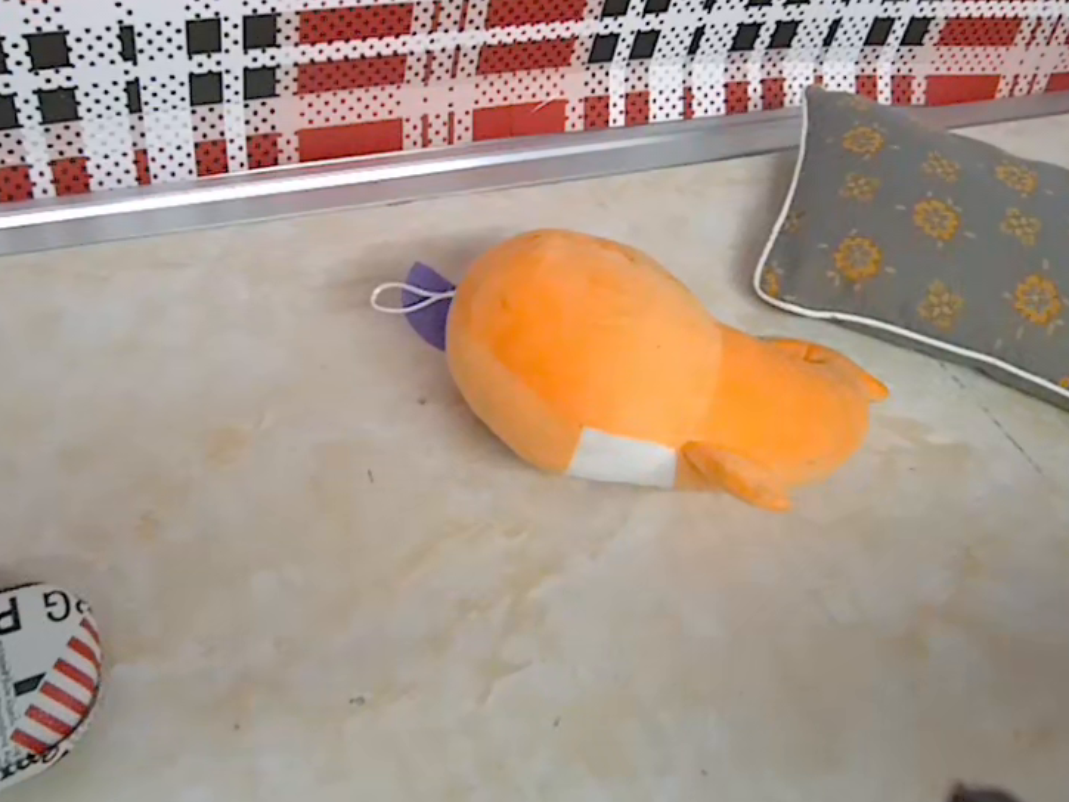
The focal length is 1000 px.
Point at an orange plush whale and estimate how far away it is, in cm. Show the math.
Pixel: (607, 375)
Endpoints: (454, 291), (822, 478)
Size in the image = √((822 − 454)² + (478 − 291)²) = 413 px
Real size ≈ 18.2 cm
Distance = focal length × real size ÷ size in the image = 1000 × 18.2 ÷ 413 = 44.1 cm
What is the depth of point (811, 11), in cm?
68.6
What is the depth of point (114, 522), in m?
0.41
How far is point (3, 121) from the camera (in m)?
0.54
